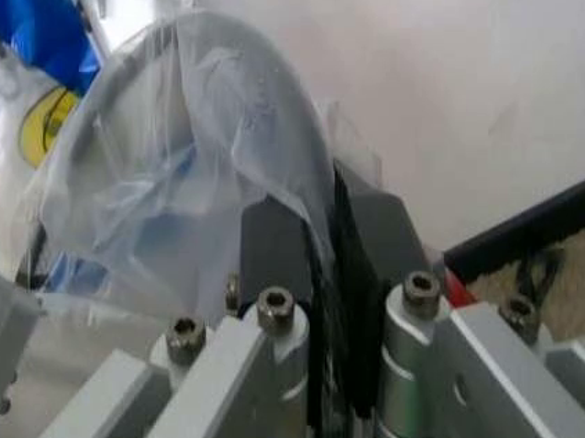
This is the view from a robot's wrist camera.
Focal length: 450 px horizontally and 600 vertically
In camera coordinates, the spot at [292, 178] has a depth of 11.1 centimeters.
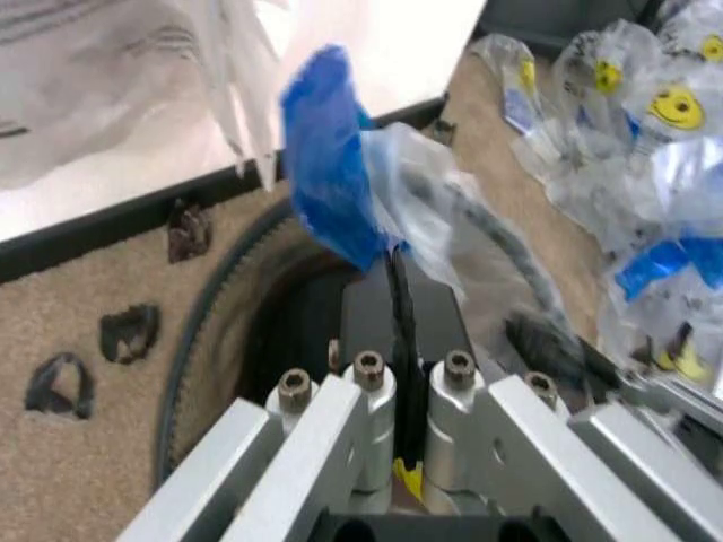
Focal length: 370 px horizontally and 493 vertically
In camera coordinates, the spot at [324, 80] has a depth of 17.7 centimeters.
